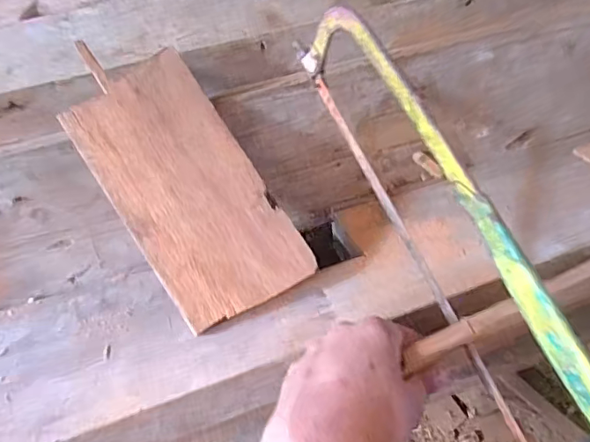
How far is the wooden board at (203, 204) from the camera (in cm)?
40.1
